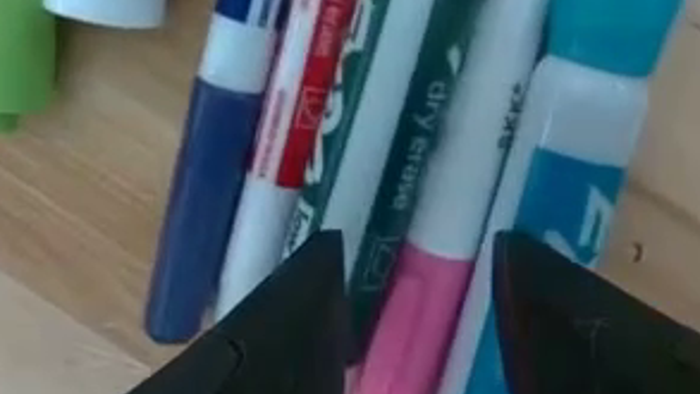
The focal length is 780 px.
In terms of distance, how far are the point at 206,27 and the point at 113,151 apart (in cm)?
2.9

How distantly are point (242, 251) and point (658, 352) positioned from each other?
0.07m

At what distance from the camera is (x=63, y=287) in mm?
148

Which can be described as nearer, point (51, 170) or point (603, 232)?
point (603, 232)

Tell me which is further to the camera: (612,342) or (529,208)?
(529,208)

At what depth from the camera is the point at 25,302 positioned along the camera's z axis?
15.0 centimetres

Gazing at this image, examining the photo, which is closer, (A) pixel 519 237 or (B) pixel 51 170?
(A) pixel 519 237

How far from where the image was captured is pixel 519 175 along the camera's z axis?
115 millimetres

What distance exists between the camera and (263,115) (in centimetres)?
12.4

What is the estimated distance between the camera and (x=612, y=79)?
0.11 metres

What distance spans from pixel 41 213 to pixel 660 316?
0.11 m

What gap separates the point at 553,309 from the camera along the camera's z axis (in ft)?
0.27

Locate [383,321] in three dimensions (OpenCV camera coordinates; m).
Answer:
(0.005, 0.019, 0.125)

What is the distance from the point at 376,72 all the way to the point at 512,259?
33mm

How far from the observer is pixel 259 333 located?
2.97 inches

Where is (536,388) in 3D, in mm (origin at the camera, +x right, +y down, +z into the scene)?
(21, 21, 90)

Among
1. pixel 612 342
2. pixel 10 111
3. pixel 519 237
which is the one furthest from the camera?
pixel 10 111

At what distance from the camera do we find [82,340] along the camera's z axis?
5.92 inches

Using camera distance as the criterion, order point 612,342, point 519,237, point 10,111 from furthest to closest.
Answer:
point 10,111 > point 519,237 > point 612,342

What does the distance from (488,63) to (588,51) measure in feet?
0.05

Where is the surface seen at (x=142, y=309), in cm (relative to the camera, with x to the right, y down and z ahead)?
(-3.9, 2.1, 14.6)

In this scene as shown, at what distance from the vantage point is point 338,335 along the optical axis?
0.296 ft
